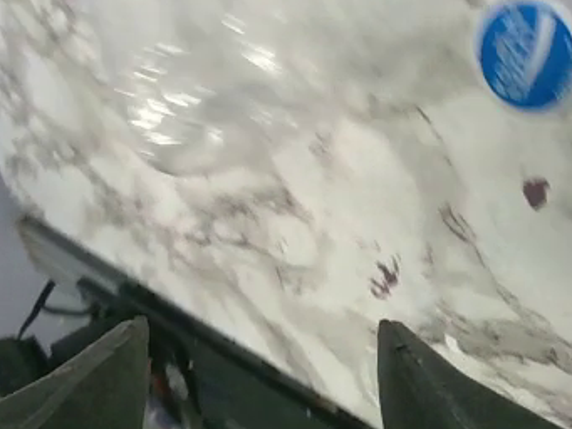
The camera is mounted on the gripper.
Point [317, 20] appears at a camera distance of 22 centimetres.
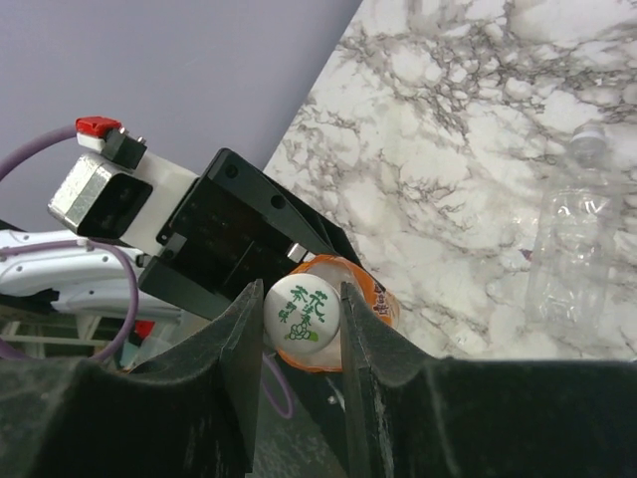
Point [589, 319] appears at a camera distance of 37 centimetres.
